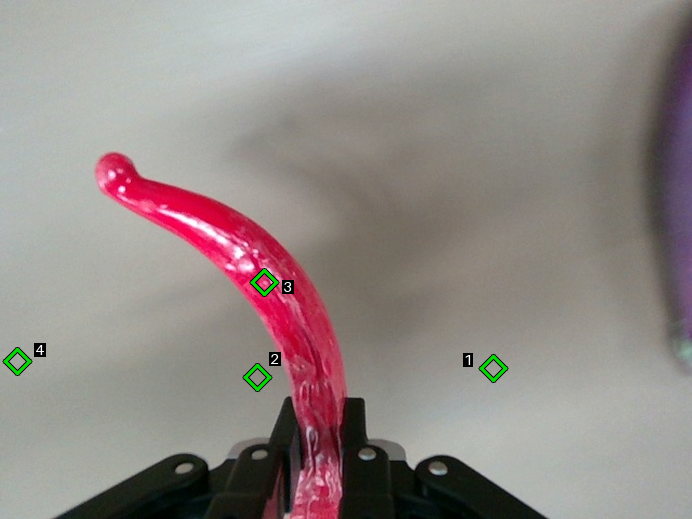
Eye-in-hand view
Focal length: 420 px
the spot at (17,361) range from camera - 25.0 centimeters
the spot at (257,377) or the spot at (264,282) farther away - The spot at (257,377)
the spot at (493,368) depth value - 26.2 centimeters
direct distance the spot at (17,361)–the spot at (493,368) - 29.0 centimeters
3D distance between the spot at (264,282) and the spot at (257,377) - 15.8 centimeters
